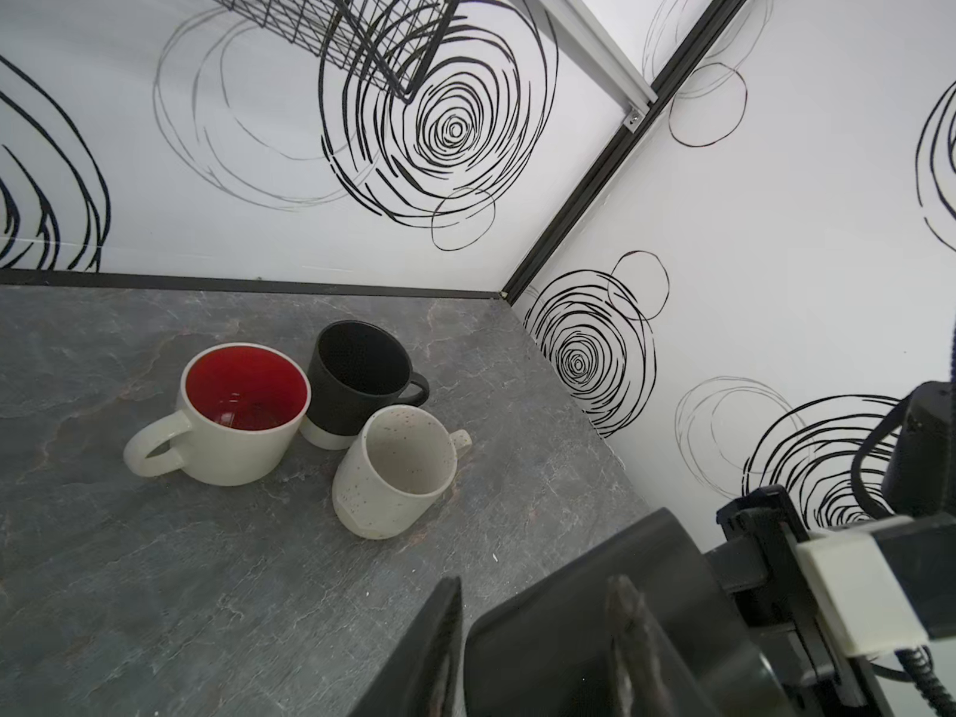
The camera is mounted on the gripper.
<question>Is less or more of the red-lined mug near (246,392) found on the photo's right half than on its left half?
A. less
B. more</question>
<answer>A.</answer>
<question>If the wrist camera were remounted upside down, on which side of the red-lined mug near (246,392) would the gripper show up in its photos, left or right?
A. left
B. right</question>
<answer>A.</answer>
